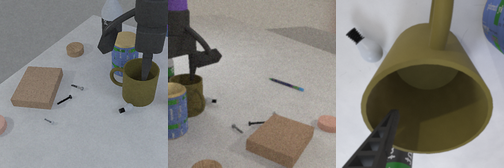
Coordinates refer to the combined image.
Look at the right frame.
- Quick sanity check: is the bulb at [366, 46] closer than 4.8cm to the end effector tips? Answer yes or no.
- no
